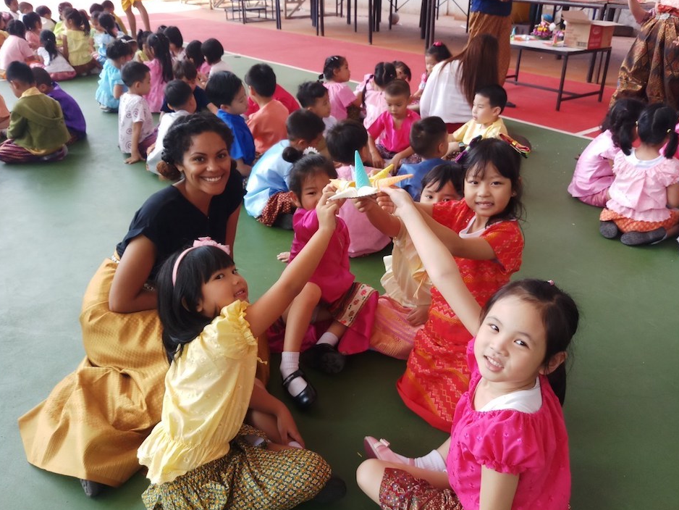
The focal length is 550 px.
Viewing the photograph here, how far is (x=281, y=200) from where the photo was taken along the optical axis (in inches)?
129

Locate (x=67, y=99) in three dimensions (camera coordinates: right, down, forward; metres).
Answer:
(-2.35, -1.34, 4.78)

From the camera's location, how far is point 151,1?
52.1 ft

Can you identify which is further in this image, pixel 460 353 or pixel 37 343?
pixel 37 343

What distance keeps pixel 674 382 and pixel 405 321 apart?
3.37 ft

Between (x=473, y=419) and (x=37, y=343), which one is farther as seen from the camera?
(x=37, y=343)

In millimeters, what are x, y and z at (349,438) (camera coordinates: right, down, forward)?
(33, 617, 1852)

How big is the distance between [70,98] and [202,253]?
4.08 metres

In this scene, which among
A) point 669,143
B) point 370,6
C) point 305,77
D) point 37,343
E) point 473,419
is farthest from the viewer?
point 370,6

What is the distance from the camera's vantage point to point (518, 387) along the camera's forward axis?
121cm

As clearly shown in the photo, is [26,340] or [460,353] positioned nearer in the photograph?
[460,353]

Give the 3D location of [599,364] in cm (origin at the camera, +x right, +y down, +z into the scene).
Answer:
(102, 43, 216)

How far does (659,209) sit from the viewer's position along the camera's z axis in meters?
3.09

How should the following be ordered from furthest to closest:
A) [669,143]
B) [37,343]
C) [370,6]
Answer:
[370,6] → [669,143] → [37,343]

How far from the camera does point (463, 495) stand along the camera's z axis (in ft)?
4.36

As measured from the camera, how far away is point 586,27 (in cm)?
541

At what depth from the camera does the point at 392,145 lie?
388cm

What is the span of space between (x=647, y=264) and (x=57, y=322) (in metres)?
2.92

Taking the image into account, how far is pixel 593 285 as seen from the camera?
8.83 ft

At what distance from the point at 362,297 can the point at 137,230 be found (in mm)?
904

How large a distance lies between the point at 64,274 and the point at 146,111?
1996mm

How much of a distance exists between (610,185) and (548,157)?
3.25 feet

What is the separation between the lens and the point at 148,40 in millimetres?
5575
